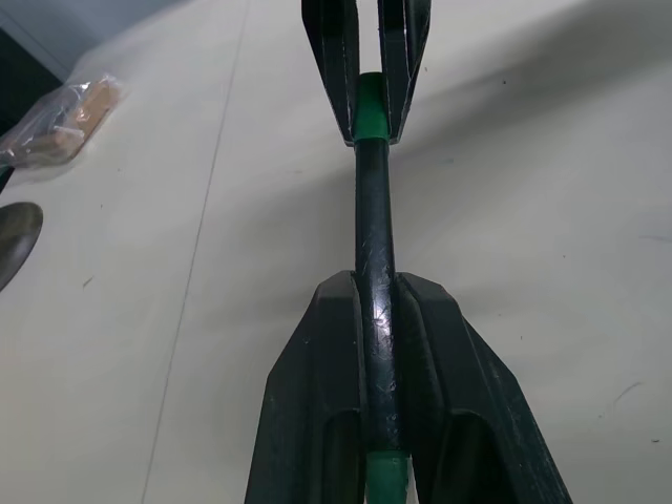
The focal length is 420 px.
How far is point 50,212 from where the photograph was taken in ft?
1.445

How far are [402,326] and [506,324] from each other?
11.7cm

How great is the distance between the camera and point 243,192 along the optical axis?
0.315 meters

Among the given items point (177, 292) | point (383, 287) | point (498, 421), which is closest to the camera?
point (498, 421)

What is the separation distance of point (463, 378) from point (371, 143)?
0.074 meters

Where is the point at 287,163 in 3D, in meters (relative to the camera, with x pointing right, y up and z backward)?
(-0.037, 0.068, -0.310)

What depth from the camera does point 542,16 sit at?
27.5 centimetres

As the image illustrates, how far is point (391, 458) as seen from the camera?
0.073 m

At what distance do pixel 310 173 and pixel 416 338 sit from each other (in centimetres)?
23.3

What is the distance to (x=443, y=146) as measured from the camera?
0.247 meters

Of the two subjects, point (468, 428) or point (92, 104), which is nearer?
point (468, 428)

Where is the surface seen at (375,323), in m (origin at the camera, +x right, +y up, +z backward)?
(0.008, -0.014, -0.085)

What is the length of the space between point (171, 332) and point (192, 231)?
0.084 m

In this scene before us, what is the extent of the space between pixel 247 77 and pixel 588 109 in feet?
1.027

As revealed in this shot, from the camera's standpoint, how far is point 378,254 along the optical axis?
0.097m

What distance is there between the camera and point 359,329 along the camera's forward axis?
0.234 ft

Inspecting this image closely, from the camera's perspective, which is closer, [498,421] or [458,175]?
[498,421]

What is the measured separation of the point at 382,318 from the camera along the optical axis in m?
0.086

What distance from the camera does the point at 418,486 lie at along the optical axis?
6.9 cm

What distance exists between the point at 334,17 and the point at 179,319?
0.715 ft

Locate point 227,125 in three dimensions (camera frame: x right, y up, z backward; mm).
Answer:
(-100, 118, -379)

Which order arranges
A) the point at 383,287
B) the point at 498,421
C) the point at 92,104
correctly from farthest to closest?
the point at 92,104 > the point at 383,287 > the point at 498,421
